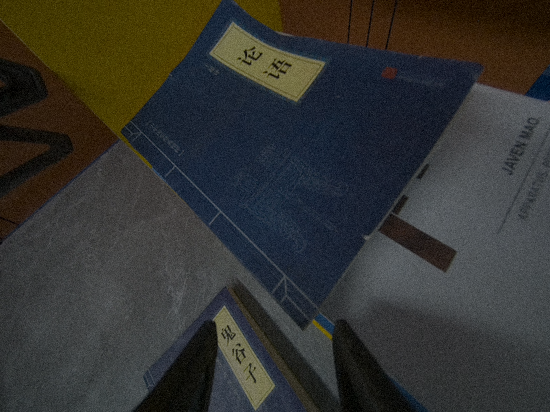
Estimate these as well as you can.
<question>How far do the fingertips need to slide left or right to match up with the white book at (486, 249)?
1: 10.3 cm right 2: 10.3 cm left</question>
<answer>1: 10.3 cm right</answer>
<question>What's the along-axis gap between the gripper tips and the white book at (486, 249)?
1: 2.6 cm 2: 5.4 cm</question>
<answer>1: 2.6 cm</answer>
